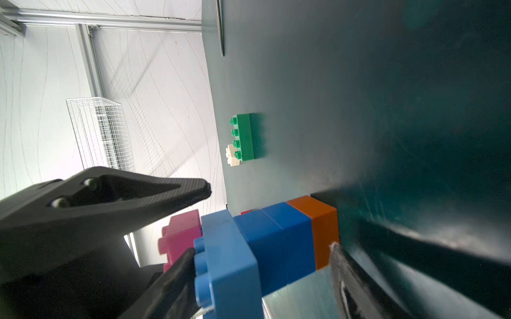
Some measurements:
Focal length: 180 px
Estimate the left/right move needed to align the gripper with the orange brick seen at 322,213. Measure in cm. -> right 3.6
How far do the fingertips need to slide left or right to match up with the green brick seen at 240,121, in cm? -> left 2.8
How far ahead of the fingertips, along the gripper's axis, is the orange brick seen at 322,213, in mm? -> 18
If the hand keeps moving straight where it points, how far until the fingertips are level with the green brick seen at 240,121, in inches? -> 7.2
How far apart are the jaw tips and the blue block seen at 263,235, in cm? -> 1.3
